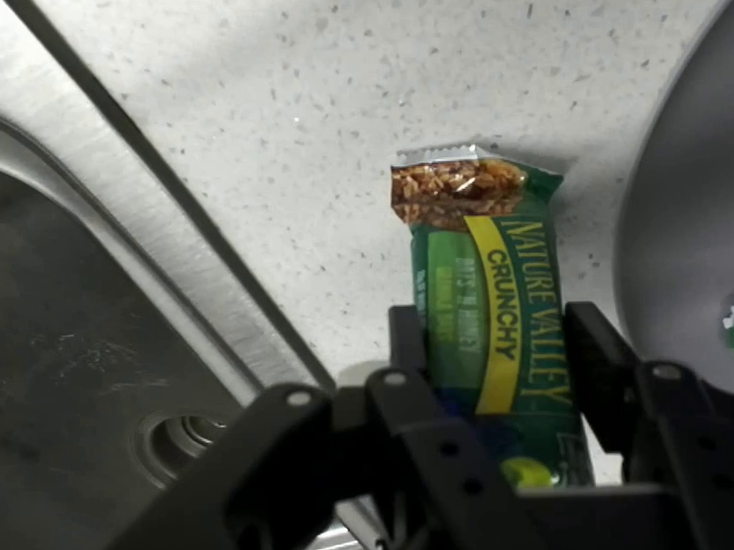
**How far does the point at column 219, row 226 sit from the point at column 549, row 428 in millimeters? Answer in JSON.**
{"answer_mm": 146}

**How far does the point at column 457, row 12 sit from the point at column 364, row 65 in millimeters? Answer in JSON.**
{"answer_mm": 33}

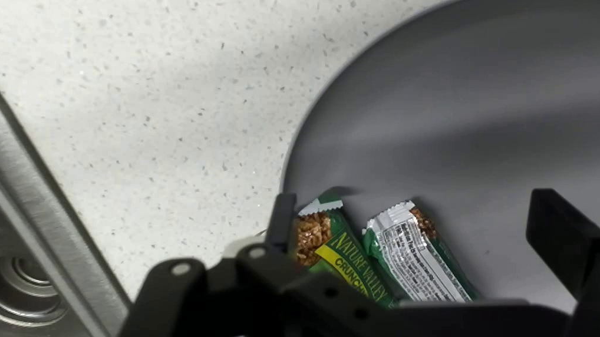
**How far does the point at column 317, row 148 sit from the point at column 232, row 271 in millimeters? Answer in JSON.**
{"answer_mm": 147}

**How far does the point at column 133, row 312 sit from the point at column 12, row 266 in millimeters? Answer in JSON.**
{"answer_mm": 544}

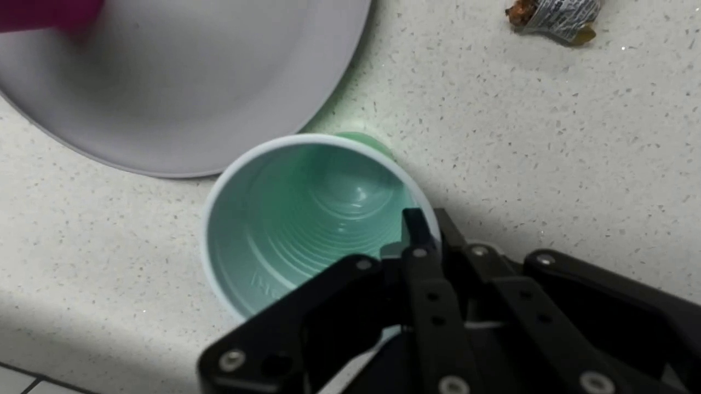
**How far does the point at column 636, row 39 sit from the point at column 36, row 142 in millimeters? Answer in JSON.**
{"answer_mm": 386}

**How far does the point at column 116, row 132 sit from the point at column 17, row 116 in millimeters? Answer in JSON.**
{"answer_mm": 78}

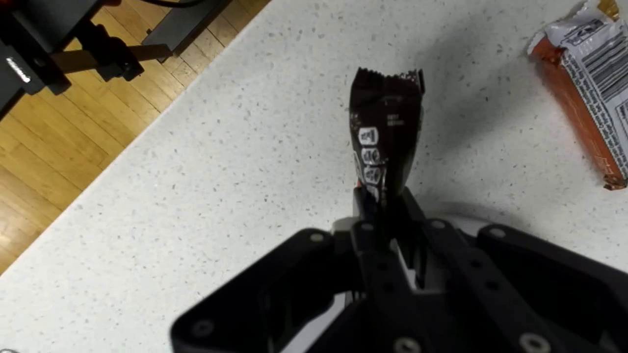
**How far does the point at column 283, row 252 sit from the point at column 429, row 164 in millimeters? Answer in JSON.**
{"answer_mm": 165}

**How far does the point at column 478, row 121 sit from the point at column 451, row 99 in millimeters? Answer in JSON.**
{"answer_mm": 25}

